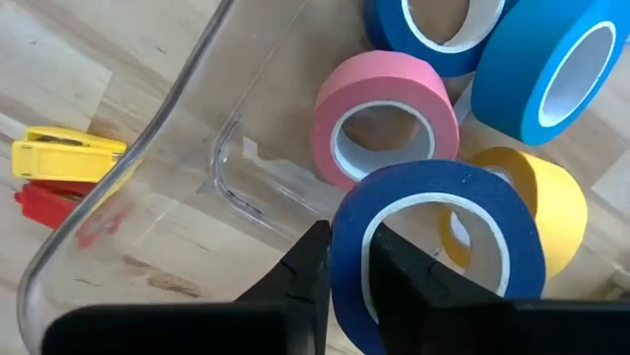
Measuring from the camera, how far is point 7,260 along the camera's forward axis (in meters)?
0.169

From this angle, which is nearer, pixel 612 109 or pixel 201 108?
pixel 201 108

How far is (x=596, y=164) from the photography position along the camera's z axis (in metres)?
0.187

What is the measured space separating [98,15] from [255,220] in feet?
0.388

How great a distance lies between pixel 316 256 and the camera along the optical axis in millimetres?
77

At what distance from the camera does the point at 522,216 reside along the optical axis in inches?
3.67

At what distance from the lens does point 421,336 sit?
61 millimetres

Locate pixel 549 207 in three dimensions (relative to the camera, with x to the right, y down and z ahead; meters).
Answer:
(0.088, 0.011, 0.121)

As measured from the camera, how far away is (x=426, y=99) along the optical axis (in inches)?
4.58

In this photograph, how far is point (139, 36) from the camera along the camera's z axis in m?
0.142

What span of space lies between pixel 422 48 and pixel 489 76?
2.8 cm

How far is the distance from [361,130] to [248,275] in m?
0.106

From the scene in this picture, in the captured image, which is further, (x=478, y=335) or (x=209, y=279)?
(x=209, y=279)

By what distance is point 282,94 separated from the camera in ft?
0.508

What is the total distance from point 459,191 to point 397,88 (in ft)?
0.146

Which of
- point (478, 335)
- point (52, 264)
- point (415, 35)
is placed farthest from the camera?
point (52, 264)

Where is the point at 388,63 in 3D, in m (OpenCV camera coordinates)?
(0.025, -0.043, 0.119)

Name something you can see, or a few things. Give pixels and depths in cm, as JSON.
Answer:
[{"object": "dark blue tape roll", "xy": [443, 237], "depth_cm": 17.1}]
